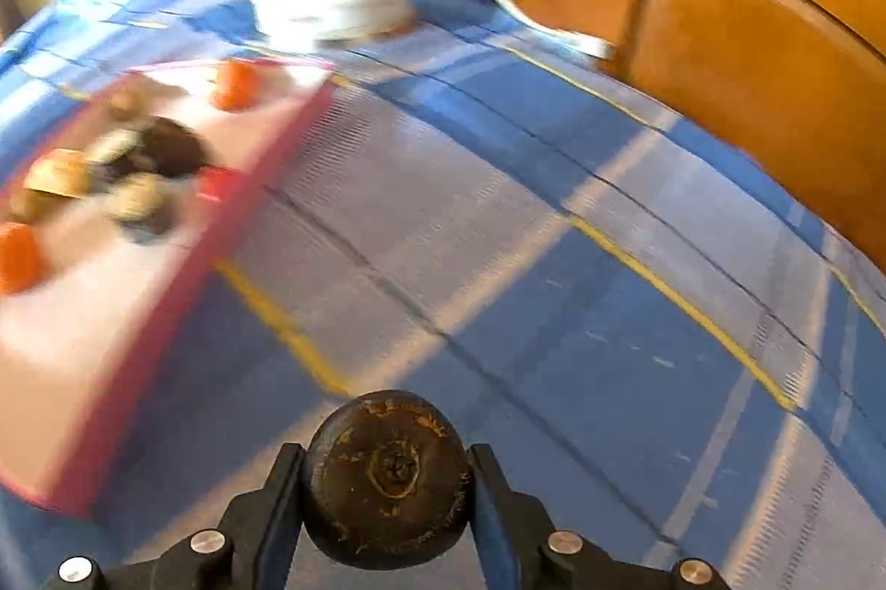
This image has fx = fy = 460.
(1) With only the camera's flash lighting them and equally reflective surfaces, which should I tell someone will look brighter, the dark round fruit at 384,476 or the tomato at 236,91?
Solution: The dark round fruit.
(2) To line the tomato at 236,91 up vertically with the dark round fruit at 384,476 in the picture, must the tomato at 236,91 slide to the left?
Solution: No.
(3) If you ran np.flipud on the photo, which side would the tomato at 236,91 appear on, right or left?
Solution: Left.
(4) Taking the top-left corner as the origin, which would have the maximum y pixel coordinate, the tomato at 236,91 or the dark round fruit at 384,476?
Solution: The dark round fruit.
